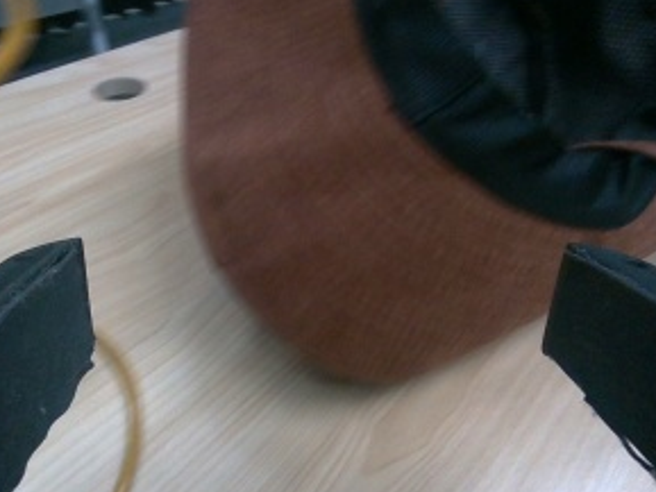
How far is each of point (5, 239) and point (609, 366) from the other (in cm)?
33.6

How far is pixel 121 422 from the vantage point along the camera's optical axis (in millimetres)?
223

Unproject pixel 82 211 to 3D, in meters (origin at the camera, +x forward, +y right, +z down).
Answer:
(0.327, -0.171, -0.024)

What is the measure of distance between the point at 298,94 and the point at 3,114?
1.193 ft

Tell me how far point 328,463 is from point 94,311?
0.501 ft

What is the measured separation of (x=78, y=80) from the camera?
0.464 meters

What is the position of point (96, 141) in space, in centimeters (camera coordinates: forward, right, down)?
(39.0, -19.2, -8.7)

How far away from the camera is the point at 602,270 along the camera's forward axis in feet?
0.284

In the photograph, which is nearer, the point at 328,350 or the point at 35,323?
the point at 35,323

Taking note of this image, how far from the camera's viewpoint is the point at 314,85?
6.99 inches

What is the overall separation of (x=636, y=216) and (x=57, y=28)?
2224mm

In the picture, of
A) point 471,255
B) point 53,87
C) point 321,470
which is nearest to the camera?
point 471,255

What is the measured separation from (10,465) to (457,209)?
157mm

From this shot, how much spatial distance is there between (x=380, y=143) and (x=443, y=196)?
0.030 m

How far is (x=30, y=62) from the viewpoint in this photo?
1729mm

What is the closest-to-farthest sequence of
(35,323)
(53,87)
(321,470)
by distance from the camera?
(35,323) < (321,470) < (53,87)

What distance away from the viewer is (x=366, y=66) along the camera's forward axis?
16.6cm

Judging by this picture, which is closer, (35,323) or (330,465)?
(35,323)

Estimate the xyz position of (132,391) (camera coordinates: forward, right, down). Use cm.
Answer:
(23.5, -9.7, 7.2)

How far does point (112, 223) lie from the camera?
321 mm

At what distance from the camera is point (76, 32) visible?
1871mm

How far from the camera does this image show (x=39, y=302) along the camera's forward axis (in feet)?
0.233
